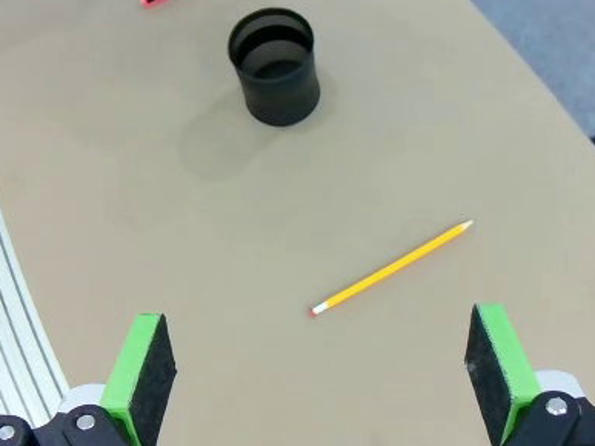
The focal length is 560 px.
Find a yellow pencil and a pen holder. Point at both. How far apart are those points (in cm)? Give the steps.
Yellow pencil: pixel (455, 231), depth ≈ 52.9 cm
Pen holder: pixel (271, 43), depth ≈ 56.0 cm
Offset in the image plane ≈ 26.0 cm
Depth offset = 56.0 − 52.9 = 3.1 cm
Total distance = √(offset in the image plane² + depth offset²) = √(26.0² + 3.1²) = 26.2 cm
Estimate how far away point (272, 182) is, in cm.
56.9
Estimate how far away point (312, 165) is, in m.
0.572
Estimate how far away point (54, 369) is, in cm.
63.6
